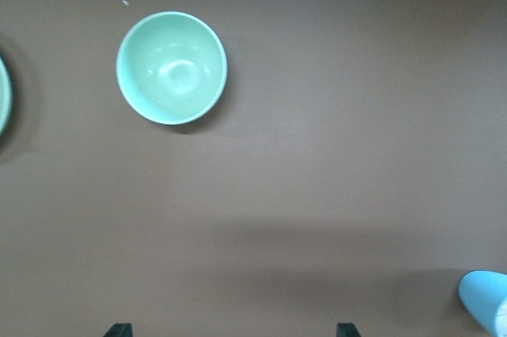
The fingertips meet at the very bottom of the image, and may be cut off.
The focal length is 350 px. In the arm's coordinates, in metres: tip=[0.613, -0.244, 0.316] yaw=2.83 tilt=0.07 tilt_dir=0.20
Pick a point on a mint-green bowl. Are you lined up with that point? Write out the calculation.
Mint-green bowl: pixel (171, 58)
Going straight down, the gripper lands at: (264, 216)
Error right in the image ≈ -0.119 m
Error up in the image ≈ 0.215 m
Image right, in the arm's axes = (cos(yaw), sin(yaw)) = (cos(2.83), sin(2.83)) = (-0.952, 0.307)
Image up, in the arm's axes = (-sin(yaw), cos(yaw)) = (-0.307, -0.952)
Move = error right × image right + error up × image up = -0.119 × (-0.952, 0.307) + 0.215 × (-0.307, -0.952) = (0.047, -0.241) m
New position = tip + move = (0.613, -0.244) + (0.047, -0.241) = (0.660, -0.485) m
Distance to move = √(0.047² + (-0.241)²) = 0.246 m
Lined up (within 0.02 m)? 0.246 ≥ 0.02, so no
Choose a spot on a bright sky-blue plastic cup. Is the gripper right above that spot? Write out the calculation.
Bright sky-blue plastic cup: pixel (483, 289)
Going straight down, the gripper lands at: (264, 216)
Error right in the image ≈ 0.271 m
Error up in the image ≈ -0.084 m
Image right, in the arm's axes = (cos(yaw), sin(yaw)) = (cos(2.83), sin(2.83)) = (-0.952, 0.307)
Image up, in the arm's axes = (-sin(yaw), cos(yaw)) = (-0.307, -0.952)
Move = error right × image right + error up × image up = 0.271 × (-0.952, 0.307) + (-0.084) × (-0.307, -0.952) = (-0.232, 0.163) m
New position = tip + move = (0.613, -0.244) + (-0.232, 0.163) = (0.381, -0.081) m
Distance to move = √((-0.232)² + 0.163²) = 0.284 m
Lined up (within 0.02 m)? 0.284 ≥ 0.02, so no
